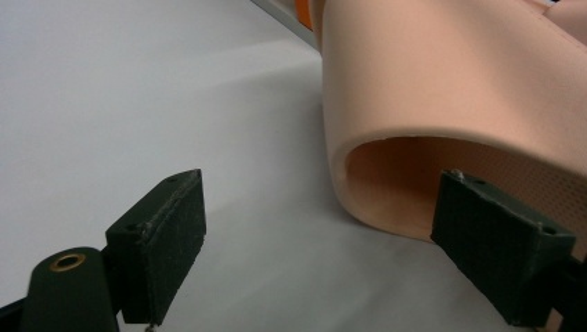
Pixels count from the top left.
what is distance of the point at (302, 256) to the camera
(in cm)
14.0 centimetres

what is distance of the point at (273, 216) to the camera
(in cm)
15.2 centimetres

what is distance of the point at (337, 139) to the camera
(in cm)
10.7 centimetres

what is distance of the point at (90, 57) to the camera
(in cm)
22.5 centimetres

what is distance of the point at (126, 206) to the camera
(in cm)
14.6 centimetres

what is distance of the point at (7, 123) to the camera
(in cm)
17.1 centimetres

